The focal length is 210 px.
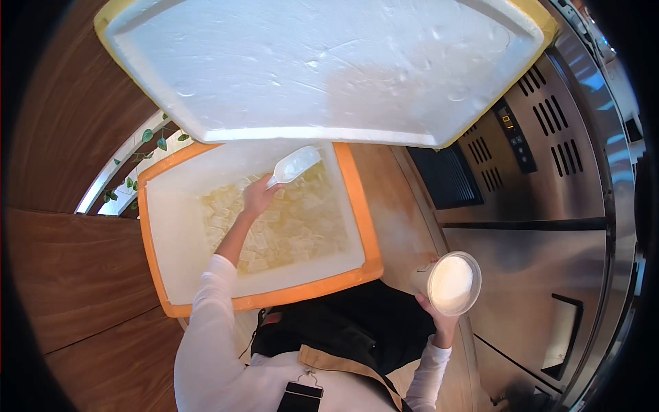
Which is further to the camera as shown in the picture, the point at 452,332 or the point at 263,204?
the point at 263,204

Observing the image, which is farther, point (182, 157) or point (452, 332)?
point (182, 157)

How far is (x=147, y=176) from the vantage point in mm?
388

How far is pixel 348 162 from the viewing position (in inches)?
16.34

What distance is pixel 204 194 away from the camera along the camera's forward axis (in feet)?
2.231

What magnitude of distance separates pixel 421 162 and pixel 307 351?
1.914ft

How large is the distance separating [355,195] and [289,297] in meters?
0.242

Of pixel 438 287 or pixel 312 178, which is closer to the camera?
pixel 438 287

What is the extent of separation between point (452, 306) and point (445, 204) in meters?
0.363

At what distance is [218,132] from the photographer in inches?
13.81

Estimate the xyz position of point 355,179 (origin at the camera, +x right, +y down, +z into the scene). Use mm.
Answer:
(50, -49, 411)

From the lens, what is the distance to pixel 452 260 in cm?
25.9

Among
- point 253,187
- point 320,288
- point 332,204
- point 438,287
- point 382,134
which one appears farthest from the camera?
point 332,204

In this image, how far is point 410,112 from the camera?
0.956 ft

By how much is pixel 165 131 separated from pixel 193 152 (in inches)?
3.83

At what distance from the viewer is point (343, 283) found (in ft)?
1.293

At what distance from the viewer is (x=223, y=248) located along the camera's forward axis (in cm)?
41.0

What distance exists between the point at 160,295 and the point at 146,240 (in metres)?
0.144

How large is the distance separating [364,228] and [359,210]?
3.5cm

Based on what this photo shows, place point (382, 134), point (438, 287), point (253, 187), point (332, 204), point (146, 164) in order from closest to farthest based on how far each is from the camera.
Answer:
point (438, 287) → point (382, 134) → point (253, 187) → point (332, 204) → point (146, 164)

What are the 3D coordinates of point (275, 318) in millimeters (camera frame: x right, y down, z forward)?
(-133, 279, 454)

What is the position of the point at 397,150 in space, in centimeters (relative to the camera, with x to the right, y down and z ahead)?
(27.6, -22.1, 80.6)

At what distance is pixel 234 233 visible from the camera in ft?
1.440
